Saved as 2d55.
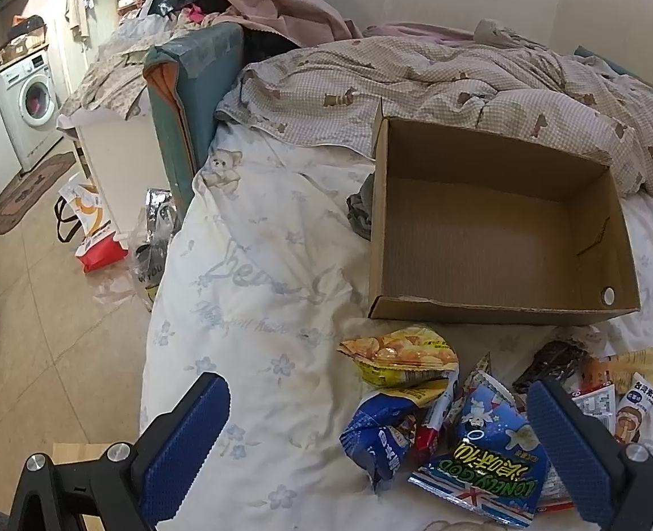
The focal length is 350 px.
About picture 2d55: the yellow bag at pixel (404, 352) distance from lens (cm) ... 25.0
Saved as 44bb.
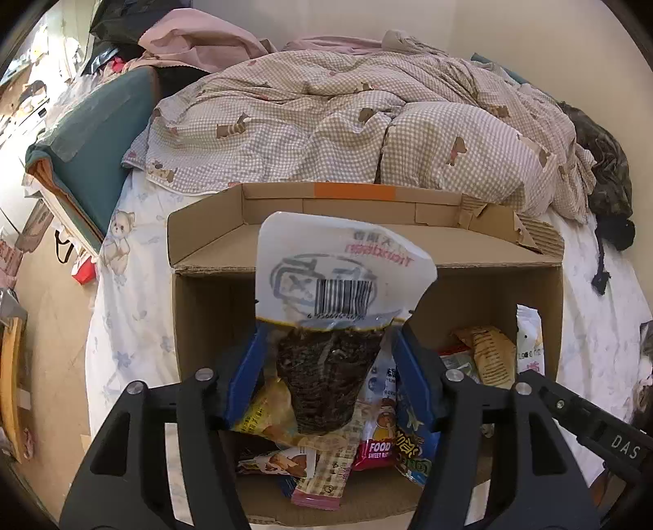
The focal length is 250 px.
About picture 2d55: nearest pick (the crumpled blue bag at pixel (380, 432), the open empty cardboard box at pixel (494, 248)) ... crumpled blue bag
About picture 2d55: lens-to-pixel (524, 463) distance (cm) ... 19.7
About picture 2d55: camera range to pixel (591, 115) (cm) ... 45.7
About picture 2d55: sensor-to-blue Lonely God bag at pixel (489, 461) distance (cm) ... 20.5
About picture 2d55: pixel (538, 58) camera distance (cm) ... 63.2
